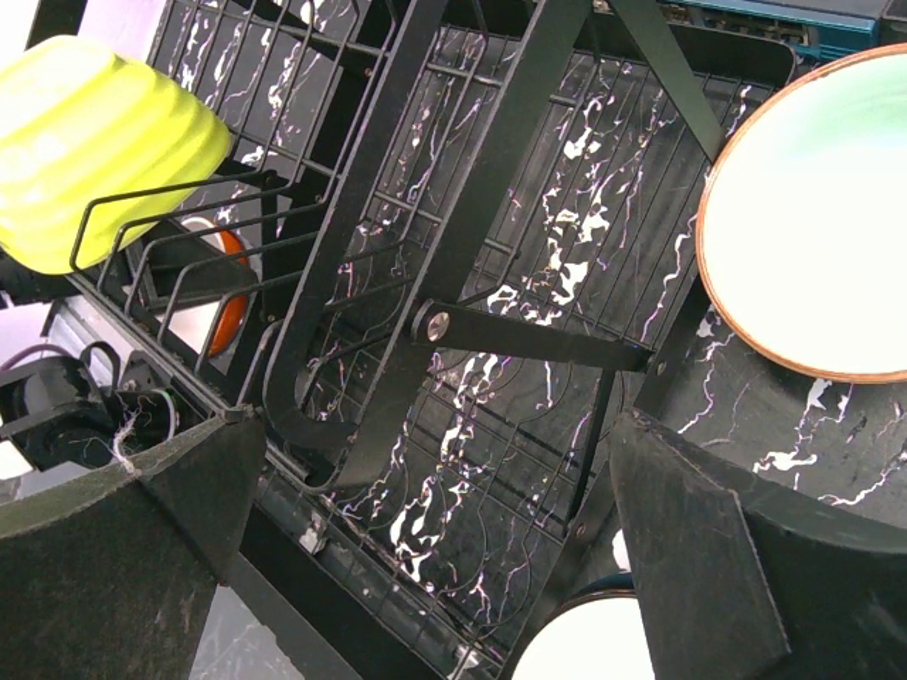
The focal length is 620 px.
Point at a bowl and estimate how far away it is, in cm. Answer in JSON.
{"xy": [882, 208], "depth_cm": 21.9}
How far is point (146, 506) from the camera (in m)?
0.093
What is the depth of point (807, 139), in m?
0.233
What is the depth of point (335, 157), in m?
0.449
